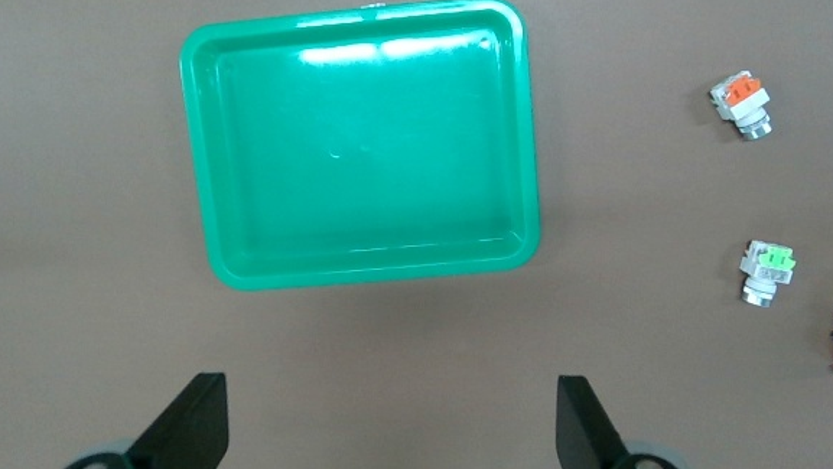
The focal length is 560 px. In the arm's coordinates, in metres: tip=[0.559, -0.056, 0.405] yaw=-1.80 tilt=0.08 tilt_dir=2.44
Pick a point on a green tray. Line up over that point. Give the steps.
Green tray: pixel (361, 137)
Where the gripper would land: (433, 173)
Offset right in the picture ≈ -0.072 m
Offset up in the picture ≈ 0.038 m
Picture right, in the arm's axes = (cos(yaw), sin(yaw)) = (cos(-1.80), sin(-1.80)) = (-0.227, -0.974)
Picture up, in the arm's axes = (-sin(yaw), cos(yaw)) = (0.974, -0.227)
Move = offset right × picture right + offset up × picture up = -0.072 × (-0.227, -0.974) + 0.038 × (0.974, -0.227) = (0.053, 0.062) m
Target = tip + move = (0.559, -0.056) + (0.053, 0.062) = (0.612, 0.006) m
Length of the move = √(0.053² + 0.062²) = 0.082 m
Already lined up (within 0.02 m)? 0.082 ≥ 0.02, so no
